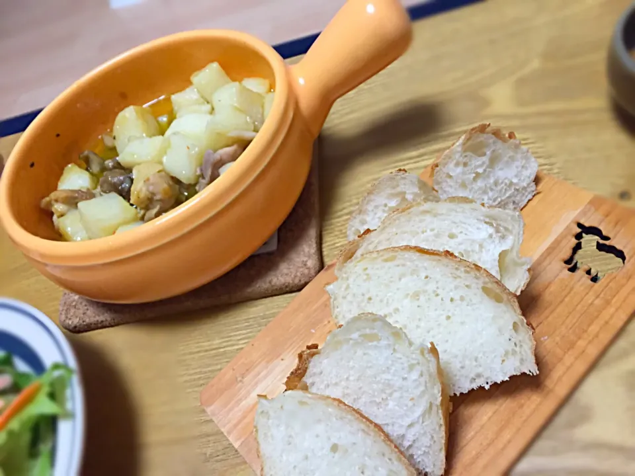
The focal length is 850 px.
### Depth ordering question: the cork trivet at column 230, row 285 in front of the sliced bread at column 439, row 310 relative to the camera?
No

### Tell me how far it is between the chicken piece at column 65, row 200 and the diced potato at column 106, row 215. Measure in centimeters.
About 3.7 cm

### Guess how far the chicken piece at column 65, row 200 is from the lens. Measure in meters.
About 0.456 m

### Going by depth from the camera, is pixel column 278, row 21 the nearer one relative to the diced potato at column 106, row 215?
No

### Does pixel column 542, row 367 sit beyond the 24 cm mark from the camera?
Yes

